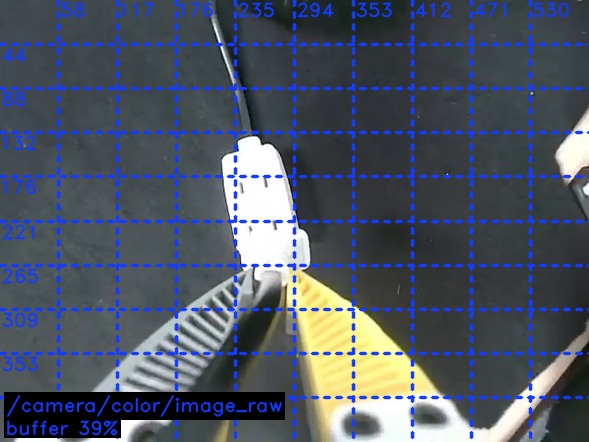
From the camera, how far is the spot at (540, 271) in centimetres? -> Roughly 20.3 centimetres.
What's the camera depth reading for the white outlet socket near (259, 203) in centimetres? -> About 16.1 centimetres.
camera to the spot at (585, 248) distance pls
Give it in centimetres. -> The camera is 20.1 centimetres from the spot at (585, 248).
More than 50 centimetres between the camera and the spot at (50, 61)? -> No
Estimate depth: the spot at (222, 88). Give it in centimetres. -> Its depth is about 23.3 centimetres.
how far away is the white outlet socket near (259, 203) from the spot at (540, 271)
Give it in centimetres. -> roughly 14.3 centimetres
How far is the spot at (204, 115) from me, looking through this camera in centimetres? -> That's 23.4 centimetres.
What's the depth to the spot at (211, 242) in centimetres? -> Roughly 22.8 centimetres from the viewpoint.
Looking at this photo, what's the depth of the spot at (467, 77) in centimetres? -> 21.4 centimetres.
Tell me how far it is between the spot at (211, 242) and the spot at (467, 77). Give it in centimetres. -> roughly 15.9 centimetres
